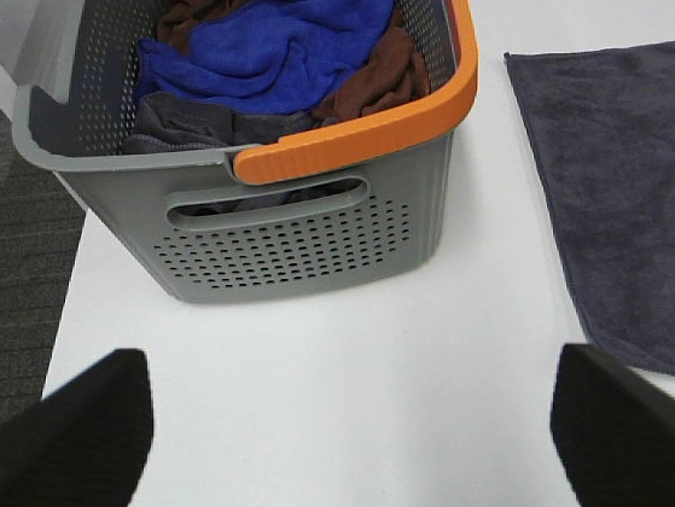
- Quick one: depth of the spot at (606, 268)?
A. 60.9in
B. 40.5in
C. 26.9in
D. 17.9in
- D
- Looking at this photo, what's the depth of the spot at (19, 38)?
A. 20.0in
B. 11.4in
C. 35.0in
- A
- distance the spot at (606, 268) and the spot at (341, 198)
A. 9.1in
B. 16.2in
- A
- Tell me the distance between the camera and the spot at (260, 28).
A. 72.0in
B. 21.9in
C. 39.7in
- B
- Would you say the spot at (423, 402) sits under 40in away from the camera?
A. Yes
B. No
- A
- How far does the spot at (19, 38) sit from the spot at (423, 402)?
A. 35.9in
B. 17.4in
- B
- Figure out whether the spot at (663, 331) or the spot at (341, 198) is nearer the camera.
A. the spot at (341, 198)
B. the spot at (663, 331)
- A
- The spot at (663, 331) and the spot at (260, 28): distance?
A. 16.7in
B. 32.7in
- A
